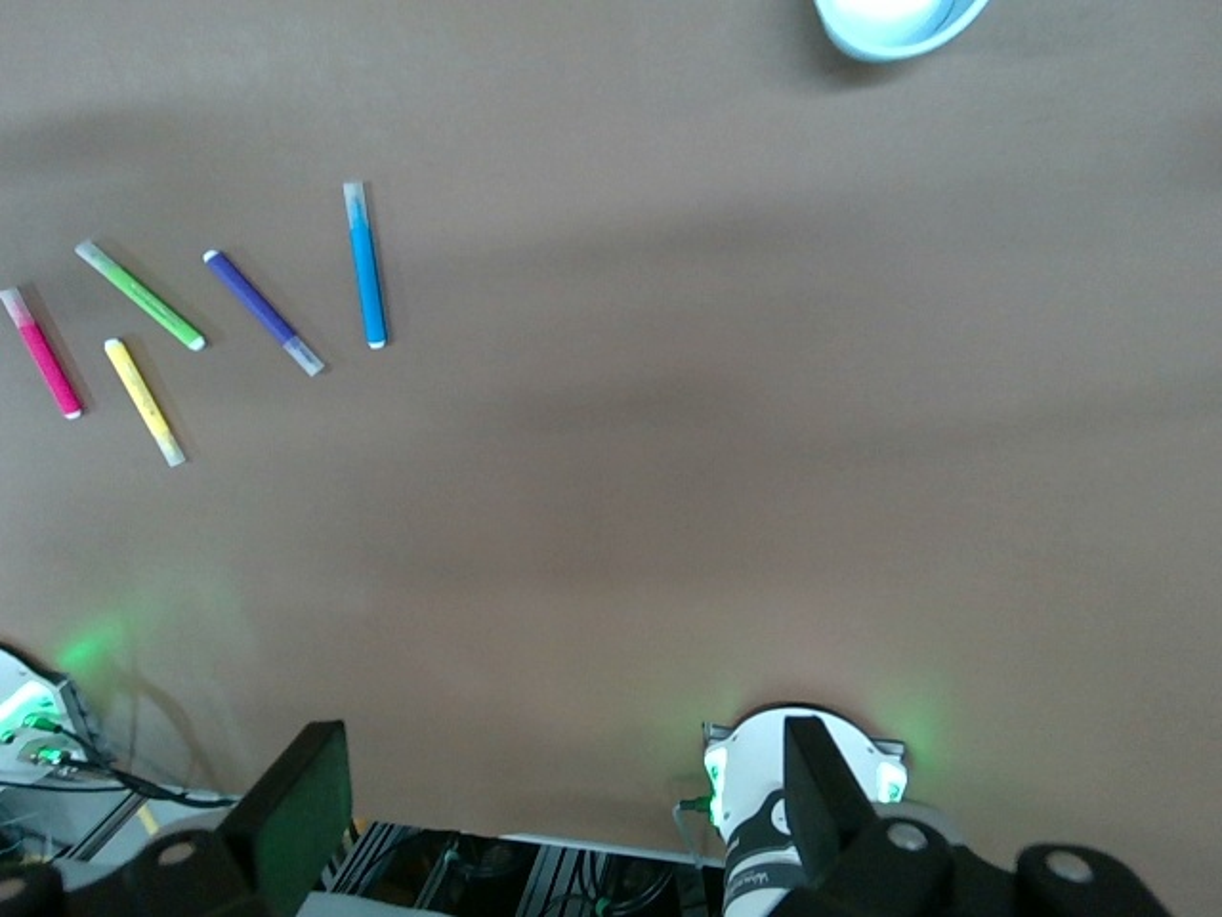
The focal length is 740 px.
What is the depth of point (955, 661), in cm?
62.3
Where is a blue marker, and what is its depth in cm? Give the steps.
Position in the image: (214, 258)
Endpoints: (208, 251), (319, 372)
Apparent size = √((319 − 208)² + (372 − 251)²) = 164 px
True size ≈ 13.4 cm
Distance from the camera = focal length × true size ÷ apparent size = 740 × 13.4 ÷ 164 = 60.5 cm
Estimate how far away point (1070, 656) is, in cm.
59.4
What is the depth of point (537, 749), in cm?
80.3
